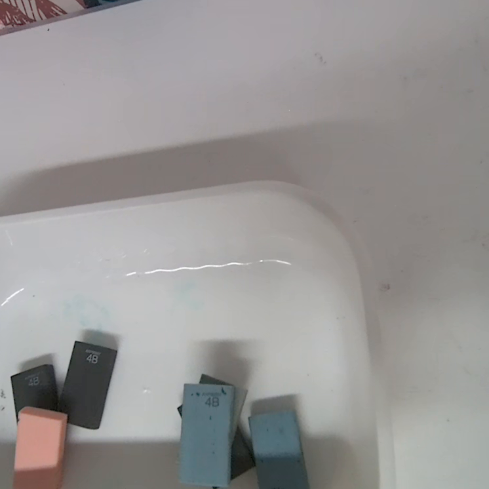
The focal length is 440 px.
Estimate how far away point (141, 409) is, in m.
0.256
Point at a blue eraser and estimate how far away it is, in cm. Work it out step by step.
Pixel: (274, 427)
Edges: (255, 464), (302, 456)
Size in pixels = sqrt((302 - 255)**2 + (464 - 456)**2) = 48 px
Actual size ~ 2.4 cm
Depth = focal length * actual size / size in pixels = 440 * 2.4 / 48 = 22.0 cm
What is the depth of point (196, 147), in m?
0.288
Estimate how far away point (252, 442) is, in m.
0.238
